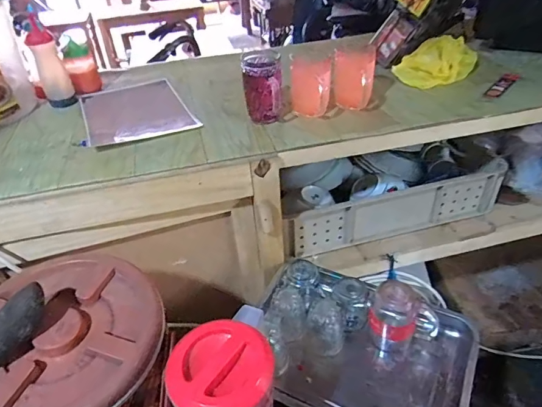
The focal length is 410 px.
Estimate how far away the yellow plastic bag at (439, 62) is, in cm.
90.5
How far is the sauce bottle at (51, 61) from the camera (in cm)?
87.3
